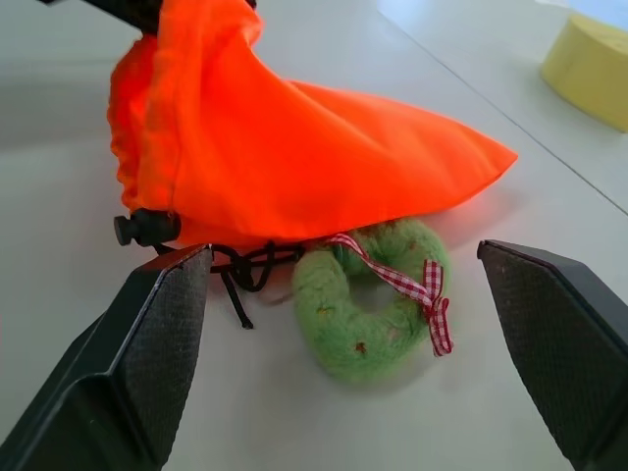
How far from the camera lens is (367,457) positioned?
0.370 ft

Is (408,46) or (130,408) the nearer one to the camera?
(130,408)

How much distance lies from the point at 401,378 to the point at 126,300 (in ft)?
0.319

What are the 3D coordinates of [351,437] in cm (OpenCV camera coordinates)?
(1.3, 6.1, 11.6)

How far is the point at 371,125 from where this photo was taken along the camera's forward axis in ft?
0.601

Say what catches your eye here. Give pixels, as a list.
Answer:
- bright orange soft fabric pouch (293,166)

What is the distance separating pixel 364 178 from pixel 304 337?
0.215 feet

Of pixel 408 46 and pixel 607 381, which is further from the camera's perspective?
pixel 408 46

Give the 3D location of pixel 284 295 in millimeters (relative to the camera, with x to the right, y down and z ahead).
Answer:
(-10, 23, 150)

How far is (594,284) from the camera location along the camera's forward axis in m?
0.070

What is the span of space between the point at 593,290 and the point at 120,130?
0.159 m

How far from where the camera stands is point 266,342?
134mm

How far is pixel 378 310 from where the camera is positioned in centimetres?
14.9

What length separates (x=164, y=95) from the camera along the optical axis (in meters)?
0.122

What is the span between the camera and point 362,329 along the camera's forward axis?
0.431ft

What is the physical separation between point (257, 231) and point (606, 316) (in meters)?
0.100

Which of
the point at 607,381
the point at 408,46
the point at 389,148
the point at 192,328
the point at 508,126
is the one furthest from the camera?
the point at 408,46

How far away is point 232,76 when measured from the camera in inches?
5.36
